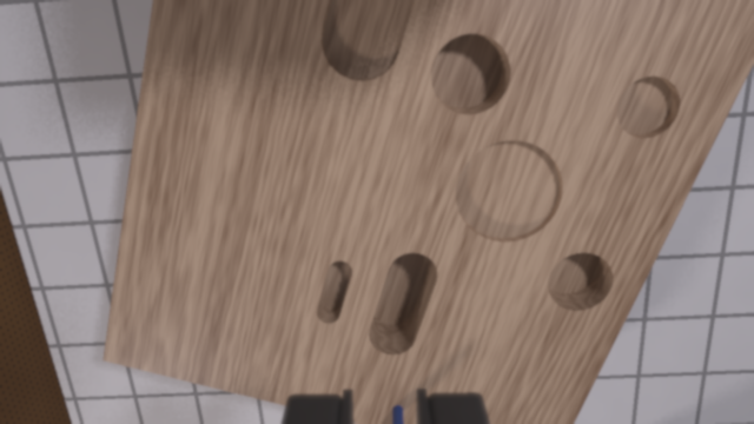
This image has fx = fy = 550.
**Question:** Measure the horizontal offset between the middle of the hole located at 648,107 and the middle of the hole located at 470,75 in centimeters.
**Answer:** 7

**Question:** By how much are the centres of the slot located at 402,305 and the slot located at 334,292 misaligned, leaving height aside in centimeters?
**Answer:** 3

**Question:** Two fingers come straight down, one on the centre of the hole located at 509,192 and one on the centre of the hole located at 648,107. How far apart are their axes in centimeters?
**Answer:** 6

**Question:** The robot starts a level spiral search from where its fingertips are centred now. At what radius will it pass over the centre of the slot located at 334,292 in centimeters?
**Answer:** 4

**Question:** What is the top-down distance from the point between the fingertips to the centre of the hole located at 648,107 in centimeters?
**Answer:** 10

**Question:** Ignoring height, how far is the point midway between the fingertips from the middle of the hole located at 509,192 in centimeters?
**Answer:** 5

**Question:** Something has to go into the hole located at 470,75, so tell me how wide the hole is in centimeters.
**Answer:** 3

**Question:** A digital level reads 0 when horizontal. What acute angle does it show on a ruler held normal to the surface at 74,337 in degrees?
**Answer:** 90

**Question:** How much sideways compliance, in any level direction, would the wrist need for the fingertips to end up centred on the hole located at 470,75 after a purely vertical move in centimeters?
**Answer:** 6

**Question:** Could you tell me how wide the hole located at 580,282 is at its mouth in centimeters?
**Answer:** 3

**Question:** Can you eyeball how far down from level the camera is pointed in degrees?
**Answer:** 71

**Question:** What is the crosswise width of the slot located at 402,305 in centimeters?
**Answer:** 2

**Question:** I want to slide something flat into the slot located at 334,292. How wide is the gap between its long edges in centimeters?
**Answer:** 1

